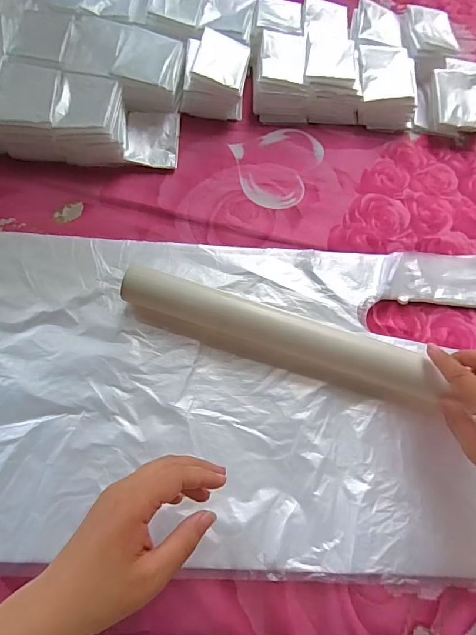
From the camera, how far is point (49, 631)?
0.217 meters

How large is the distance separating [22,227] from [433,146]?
0.517m

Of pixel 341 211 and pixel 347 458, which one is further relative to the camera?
pixel 341 211

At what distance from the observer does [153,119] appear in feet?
1.667

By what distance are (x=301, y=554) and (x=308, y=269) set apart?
267 millimetres

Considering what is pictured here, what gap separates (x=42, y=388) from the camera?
0.369 m

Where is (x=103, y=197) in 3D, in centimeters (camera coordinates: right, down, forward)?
(-15.7, -14.0, 46.2)

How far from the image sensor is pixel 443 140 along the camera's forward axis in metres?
0.522

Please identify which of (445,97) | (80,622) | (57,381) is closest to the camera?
(80,622)

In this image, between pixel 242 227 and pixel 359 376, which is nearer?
pixel 359 376

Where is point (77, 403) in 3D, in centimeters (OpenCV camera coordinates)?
(-14.8, 7.9, 36.4)

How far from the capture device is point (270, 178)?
1.589 feet

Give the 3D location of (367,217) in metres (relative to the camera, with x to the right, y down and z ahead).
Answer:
(0.152, -0.117, 0.466)

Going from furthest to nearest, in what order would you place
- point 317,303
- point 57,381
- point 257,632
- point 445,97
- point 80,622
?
point 445,97 → point 317,303 → point 57,381 → point 257,632 → point 80,622

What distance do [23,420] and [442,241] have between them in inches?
18.80

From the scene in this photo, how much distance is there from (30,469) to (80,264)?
0.201 m

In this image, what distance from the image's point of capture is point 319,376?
15.22 inches

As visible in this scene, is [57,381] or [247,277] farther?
[247,277]

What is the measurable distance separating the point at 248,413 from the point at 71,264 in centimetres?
24.0

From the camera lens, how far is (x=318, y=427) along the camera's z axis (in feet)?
1.206

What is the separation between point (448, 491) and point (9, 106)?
59.0cm

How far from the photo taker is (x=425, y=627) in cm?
32.0

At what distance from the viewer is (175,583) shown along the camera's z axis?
0.318 meters
